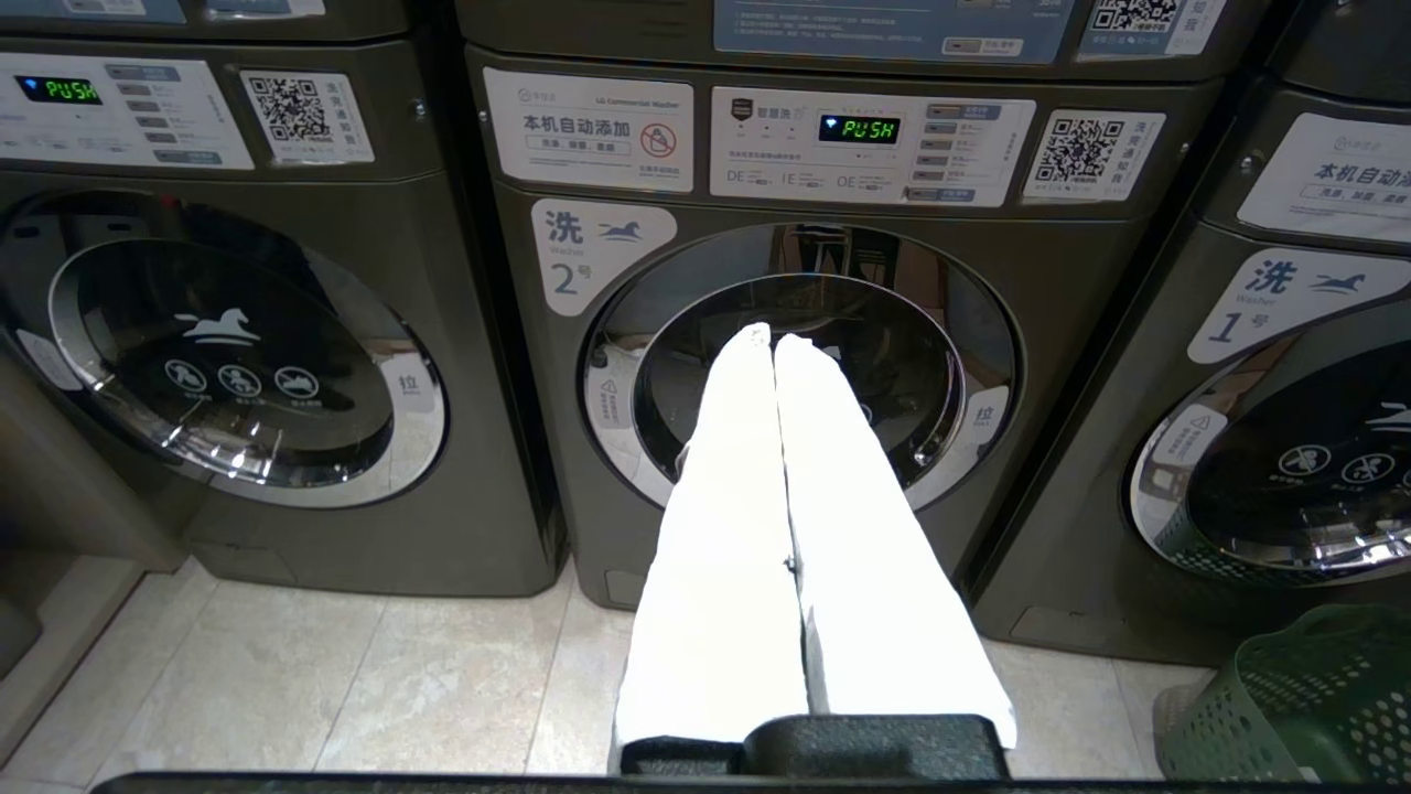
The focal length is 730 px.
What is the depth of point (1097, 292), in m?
0.774
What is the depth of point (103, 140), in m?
0.687
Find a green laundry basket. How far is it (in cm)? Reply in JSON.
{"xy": [1295, 718], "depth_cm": 118.9}
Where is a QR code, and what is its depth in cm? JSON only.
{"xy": [287, 95], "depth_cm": 65.8}
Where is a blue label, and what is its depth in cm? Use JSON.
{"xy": [776, 34], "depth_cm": 57.9}
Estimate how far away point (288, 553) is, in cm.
124.8
